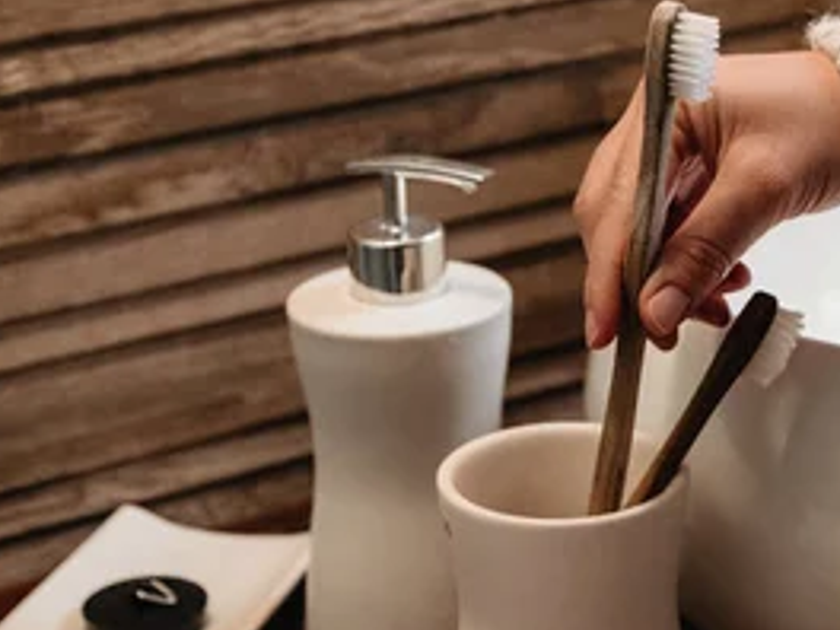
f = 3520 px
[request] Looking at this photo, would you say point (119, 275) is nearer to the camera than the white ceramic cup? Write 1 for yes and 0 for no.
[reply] 0
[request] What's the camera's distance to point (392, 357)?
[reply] About 44.8 inches.
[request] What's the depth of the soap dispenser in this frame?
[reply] 45.5 inches from the camera.
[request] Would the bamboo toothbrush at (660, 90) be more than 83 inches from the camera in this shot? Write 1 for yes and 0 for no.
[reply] 0
